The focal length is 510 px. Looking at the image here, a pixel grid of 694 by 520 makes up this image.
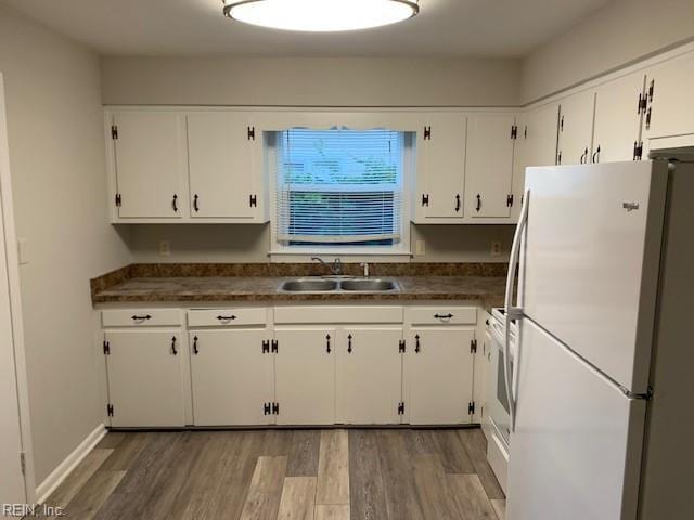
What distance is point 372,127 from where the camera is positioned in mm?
3387

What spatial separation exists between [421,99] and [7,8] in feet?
7.50

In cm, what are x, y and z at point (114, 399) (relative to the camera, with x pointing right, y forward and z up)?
(-147, 321, -88)

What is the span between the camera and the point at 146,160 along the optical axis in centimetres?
334

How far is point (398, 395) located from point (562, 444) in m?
1.81

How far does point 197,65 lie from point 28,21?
1012 millimetres

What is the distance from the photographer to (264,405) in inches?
127

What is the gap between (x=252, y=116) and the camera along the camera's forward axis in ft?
10.9

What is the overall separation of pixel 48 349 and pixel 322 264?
1.81 meters

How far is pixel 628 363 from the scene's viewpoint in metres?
1.15

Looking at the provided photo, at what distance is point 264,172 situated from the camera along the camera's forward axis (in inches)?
137

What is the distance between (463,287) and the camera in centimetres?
333

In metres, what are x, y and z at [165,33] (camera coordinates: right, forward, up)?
(-0.98, 2.74, 1.23)

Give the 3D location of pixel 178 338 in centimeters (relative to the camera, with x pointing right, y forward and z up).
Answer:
(-105, 316, -49)

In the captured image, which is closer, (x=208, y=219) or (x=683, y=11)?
(x=683, y=11)

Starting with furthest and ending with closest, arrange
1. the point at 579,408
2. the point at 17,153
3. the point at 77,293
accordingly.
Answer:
the point at 77,293 > the point at 17,153 > the point at 579,408

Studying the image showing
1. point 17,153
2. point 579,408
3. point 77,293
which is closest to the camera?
point 579,408

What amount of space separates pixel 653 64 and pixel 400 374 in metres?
2.12

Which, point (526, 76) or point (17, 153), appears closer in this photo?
point (17, 153)

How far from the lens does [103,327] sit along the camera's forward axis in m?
3.15

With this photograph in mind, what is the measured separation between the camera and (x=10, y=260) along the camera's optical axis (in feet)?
7.56

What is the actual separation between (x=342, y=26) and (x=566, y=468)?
1791 millimetres

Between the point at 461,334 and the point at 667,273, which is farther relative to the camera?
the point at 461,334
